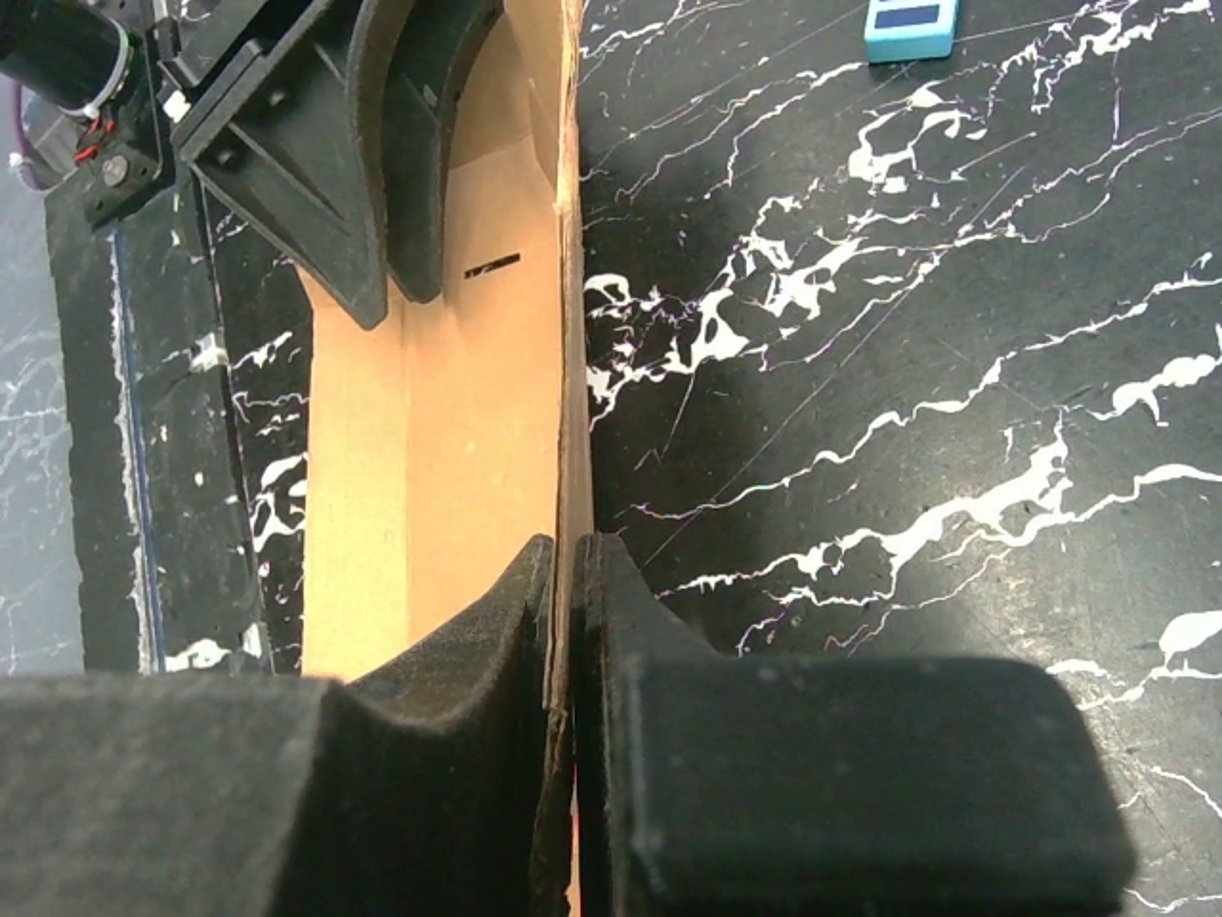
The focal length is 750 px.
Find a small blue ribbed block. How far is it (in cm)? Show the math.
Pixel: (913, 33)
Opposite edges: (865, 31), (953, 31)
Size in pixels = 953 - 865 = 88 px
Actual size ≈ 2.9 cm
Depth = focal length · actual size / size in pixels = 750 · 2.9 / 88 = 24.7 cm
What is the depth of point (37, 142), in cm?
50.6
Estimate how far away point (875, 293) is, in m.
0.26
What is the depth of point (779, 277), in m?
0.28
